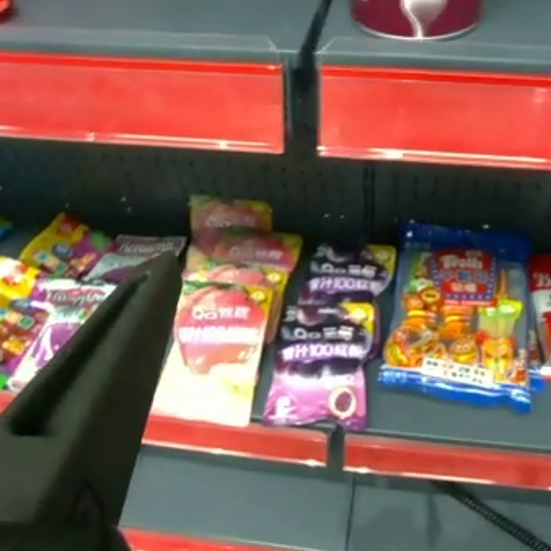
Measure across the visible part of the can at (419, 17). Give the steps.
Real span ≈ 5.8 cm
Edges: (354, 17), (478, 17)
Span in the image = 478 - 354 = 124 px
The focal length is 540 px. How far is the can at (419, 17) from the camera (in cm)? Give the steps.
Distance from the camera = focal length * real span / span in the image = 540 * 5.8 / 124 = 25.3 cm
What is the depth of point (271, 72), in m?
0.24
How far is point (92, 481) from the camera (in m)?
0.08
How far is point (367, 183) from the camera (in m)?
0.65
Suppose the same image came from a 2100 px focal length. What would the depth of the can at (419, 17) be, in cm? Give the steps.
Distance from the camera = focal length * real span / span in the image = 2100 * 5.8 / 124 = 98.2 cm
